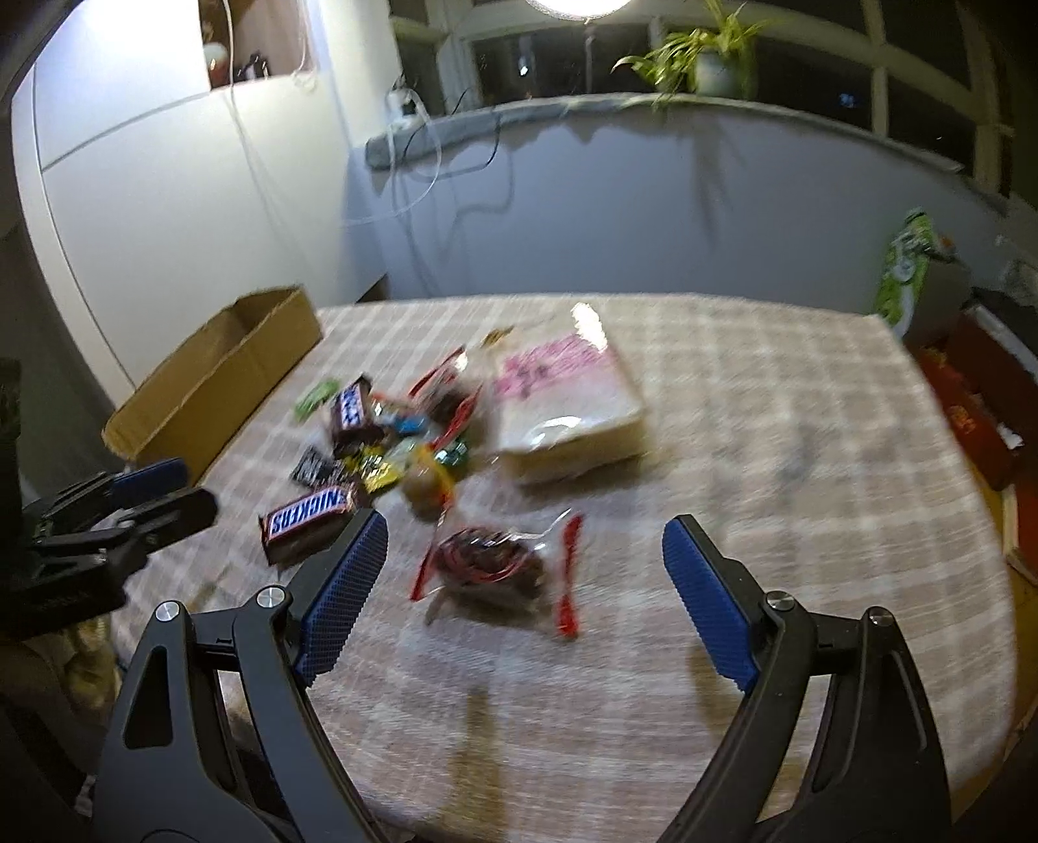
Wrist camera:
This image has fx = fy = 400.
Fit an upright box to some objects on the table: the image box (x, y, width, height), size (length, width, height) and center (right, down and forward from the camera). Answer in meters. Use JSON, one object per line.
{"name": "red clear candy packet", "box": [411, 503, 173, 135], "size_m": [0.081, 0.059, 0.034], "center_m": [-0.010, 0.058, 0.176]}
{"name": "square plastic-wrapped package", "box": [488, 303, 158, 180], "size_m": [0.097, 0.078, 0.045], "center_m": [0.023, -0.015, 0.235]}

